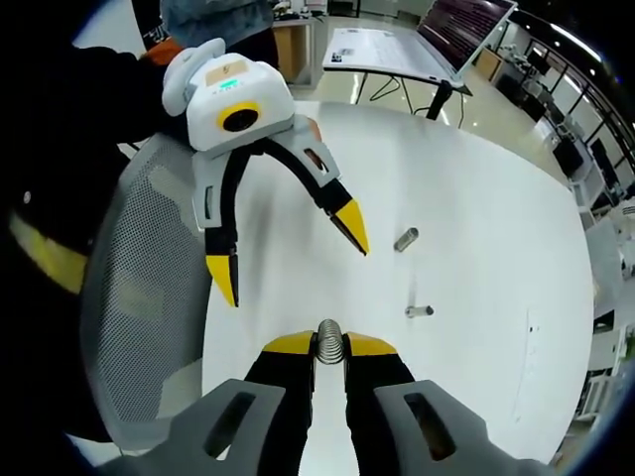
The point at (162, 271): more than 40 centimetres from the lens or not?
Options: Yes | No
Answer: No
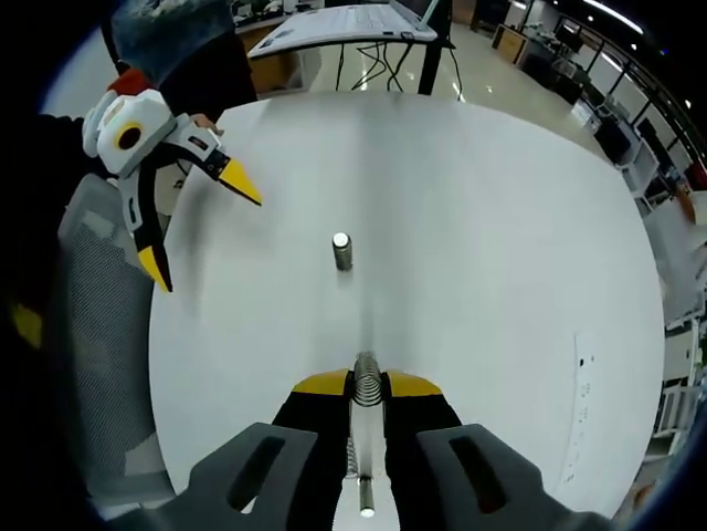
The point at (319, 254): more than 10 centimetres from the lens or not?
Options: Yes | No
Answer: Yes
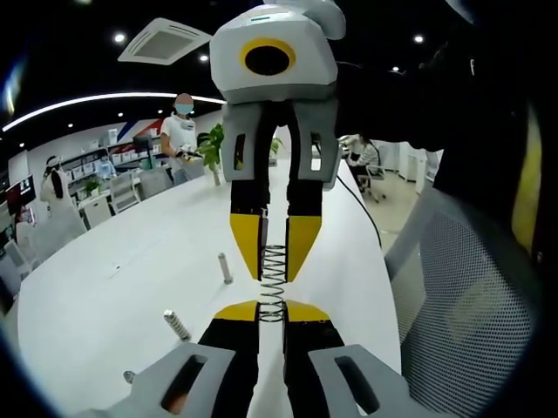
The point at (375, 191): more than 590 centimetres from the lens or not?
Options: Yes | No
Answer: No
